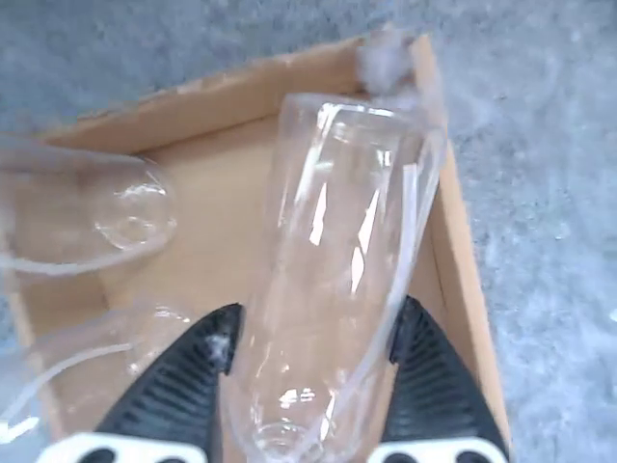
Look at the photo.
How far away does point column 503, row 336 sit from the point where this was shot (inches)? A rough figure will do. 7 inches
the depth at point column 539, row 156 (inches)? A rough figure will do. 6 inches
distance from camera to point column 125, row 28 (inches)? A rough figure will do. 7 inches
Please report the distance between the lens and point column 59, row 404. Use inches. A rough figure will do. 6 inches
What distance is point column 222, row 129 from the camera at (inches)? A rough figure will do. 7 inches
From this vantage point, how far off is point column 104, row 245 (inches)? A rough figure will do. 7 inches
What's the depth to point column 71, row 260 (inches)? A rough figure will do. 7 inches
